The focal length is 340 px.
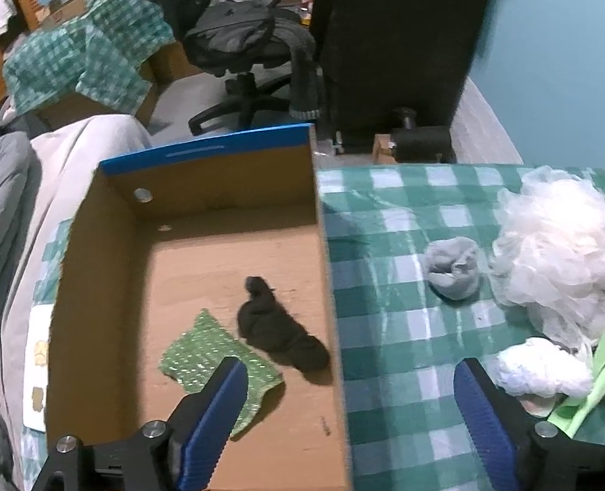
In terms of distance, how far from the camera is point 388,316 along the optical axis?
30.4 centimetres

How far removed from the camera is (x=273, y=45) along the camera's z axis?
99.7 cm

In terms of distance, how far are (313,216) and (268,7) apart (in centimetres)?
131.5

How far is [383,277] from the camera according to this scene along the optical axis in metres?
0.324

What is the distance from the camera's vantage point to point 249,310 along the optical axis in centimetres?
27.4

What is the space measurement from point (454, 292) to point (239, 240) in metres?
0.226

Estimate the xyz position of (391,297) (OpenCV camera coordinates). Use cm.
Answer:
(8.6, 5.0, 31.3)

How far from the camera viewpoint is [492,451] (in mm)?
65

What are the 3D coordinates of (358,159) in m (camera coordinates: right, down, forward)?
(0.222, -0.355, 1.337)

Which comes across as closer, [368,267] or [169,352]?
[169,352]

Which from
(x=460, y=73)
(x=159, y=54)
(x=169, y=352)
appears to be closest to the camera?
(x=169, y=352)

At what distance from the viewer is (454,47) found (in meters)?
0.866

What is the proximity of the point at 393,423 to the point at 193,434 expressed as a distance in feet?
0.777

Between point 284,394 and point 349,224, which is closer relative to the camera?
point 284,394

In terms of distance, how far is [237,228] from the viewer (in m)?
0.366

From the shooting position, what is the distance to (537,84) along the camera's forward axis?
62.2cm

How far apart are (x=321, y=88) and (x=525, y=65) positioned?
76.8 cm

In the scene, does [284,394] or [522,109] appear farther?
[522,109]

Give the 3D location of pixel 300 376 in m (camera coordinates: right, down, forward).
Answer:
(-0.004, 0.116, 0.283)

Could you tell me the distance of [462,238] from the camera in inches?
11.50

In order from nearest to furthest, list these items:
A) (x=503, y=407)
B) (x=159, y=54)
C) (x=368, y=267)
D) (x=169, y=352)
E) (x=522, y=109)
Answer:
(x=503, y=407) → (x=169, y=352) → (x=368, y=267) → (x=522, y=109) → (x=159, y=54)

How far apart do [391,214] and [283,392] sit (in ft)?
0.717

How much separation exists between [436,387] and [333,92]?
3.429ft
